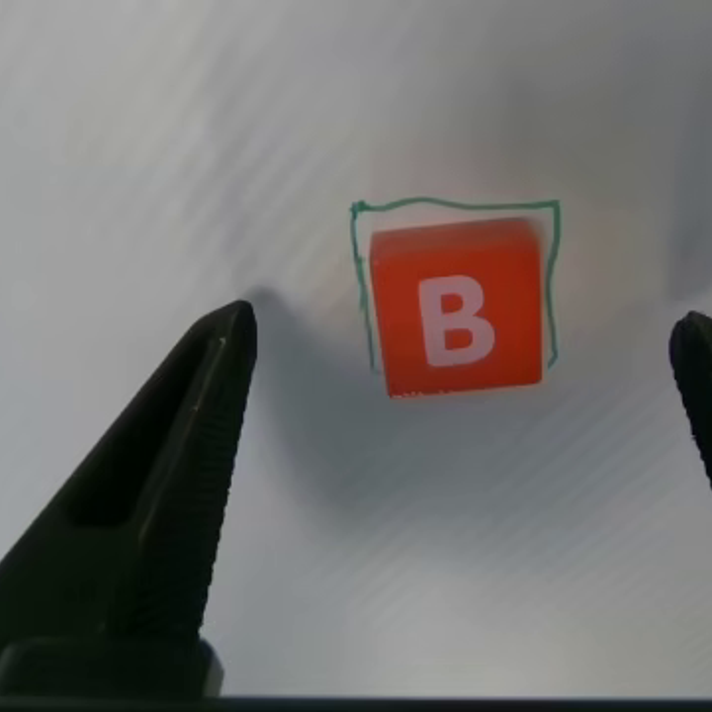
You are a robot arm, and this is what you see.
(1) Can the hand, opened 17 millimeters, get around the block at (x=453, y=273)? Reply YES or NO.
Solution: NO
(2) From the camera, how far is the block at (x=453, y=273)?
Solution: Close to 11.2 centimeters.
